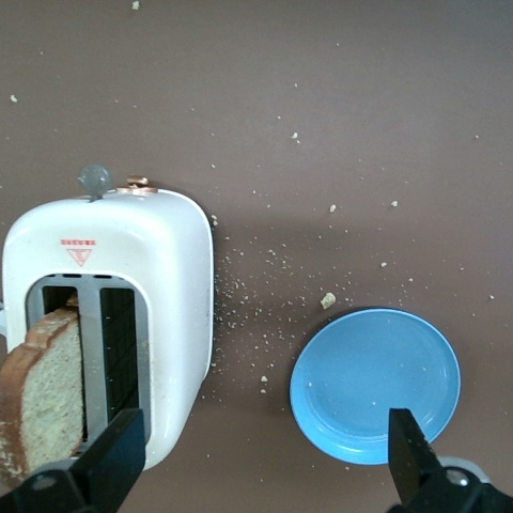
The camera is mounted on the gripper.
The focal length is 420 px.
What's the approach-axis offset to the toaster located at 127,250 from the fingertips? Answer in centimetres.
13.5 cm
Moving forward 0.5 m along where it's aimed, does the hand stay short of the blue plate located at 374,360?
No
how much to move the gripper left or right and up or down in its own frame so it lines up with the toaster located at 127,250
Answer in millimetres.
Left: 108 mm, then up: 58 mm
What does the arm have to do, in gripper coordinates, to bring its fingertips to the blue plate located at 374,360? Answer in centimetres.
Right: 10.5 cm, then down: 8.4 cm, then forward: 31.9 cm
